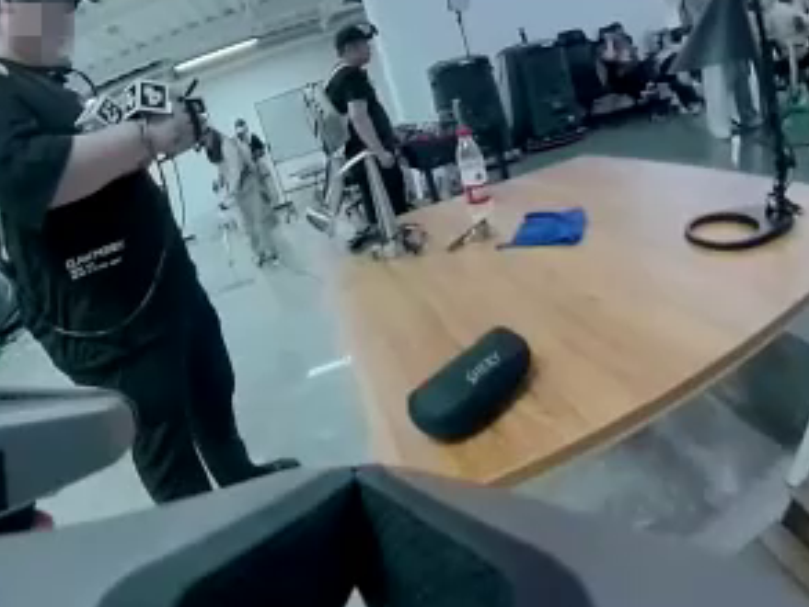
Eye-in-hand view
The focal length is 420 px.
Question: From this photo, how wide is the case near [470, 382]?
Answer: 7.9 centimetres

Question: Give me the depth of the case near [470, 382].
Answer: 40.7 centimetres

